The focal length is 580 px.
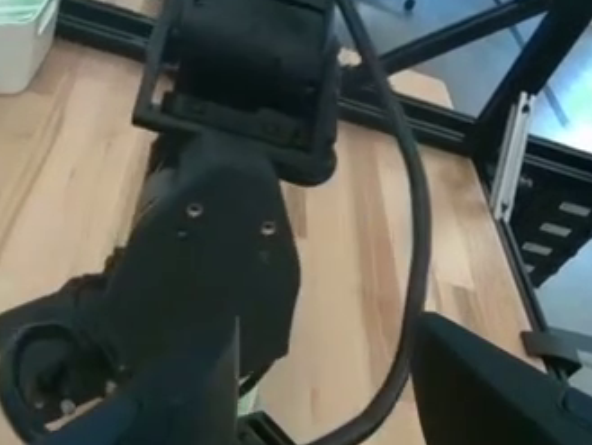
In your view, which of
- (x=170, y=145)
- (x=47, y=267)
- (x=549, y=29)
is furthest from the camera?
(x=549, y=29)

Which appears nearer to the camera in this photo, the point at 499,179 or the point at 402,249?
the point at 402,249

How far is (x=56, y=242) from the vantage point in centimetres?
44.9

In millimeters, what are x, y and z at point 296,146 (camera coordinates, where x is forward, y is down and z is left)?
(237, -31, 0)

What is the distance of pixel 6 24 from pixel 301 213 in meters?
0.31

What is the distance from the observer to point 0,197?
1.511 ft

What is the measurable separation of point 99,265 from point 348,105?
38.2 cm

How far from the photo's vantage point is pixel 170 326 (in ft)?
0.62

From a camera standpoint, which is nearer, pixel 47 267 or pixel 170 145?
pixel 170 145

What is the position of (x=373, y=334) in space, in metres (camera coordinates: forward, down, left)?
(0.495, 0.095, -0.065)

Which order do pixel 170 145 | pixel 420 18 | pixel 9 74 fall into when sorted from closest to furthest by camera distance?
pixel 170 145
pixel 9 74
pixel 420 18

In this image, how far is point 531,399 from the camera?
2.82 inches

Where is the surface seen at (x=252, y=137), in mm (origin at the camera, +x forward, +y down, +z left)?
(230, -33, 17)

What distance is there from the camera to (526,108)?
69.4cm

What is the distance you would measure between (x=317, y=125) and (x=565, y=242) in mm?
719

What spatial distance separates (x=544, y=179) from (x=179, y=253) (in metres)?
0.70

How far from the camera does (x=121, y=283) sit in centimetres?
18.4

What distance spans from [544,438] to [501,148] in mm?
698

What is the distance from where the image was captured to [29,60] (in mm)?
538

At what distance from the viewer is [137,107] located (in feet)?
0.73

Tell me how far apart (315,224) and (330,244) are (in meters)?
0.03

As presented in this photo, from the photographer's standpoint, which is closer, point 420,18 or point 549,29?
point 549,29

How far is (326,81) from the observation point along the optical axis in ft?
0.82
